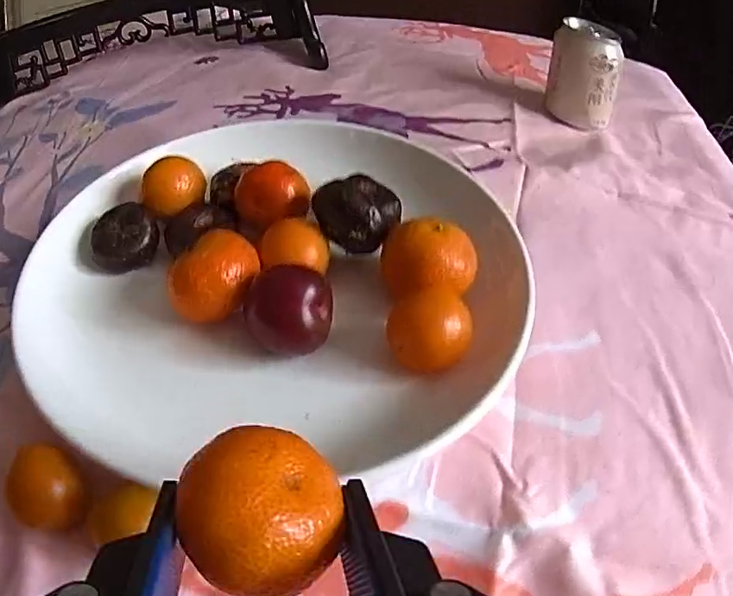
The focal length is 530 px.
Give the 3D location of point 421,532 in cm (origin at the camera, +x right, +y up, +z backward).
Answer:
(2.4, -8.8, -18.9)

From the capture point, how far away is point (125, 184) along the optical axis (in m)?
0.297

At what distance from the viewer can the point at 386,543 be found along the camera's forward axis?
93mm

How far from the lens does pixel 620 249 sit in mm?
309

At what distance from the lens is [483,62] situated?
1.724 ft

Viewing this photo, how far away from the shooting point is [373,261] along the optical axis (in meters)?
0.283

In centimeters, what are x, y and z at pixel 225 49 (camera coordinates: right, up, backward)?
(-14.5, 28.4, -53.8)

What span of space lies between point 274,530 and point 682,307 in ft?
0.921

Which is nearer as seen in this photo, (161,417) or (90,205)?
(161,417)

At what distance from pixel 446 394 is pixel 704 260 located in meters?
0.229

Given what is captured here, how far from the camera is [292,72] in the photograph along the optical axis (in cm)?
48.6

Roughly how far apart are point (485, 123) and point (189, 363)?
1.013 feet

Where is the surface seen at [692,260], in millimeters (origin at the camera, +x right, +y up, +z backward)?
(219, 31, -305)

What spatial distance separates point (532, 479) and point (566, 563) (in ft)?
0.128

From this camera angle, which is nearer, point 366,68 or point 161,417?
point 161,417

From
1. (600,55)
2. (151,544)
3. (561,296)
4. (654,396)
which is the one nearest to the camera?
(151,544)

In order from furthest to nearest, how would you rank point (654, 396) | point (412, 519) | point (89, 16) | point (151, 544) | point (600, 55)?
point (89, 16) > point (600, 55) > point (654, 396) > point (412, 519) > point (151, 544)

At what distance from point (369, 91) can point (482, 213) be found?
0.226 m

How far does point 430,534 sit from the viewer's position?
0.189 m

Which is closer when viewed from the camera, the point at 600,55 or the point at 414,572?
the point at 414,572

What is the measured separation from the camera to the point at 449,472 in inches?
8.16

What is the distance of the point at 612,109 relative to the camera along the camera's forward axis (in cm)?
42.7

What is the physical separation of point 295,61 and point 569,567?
0.499 meters
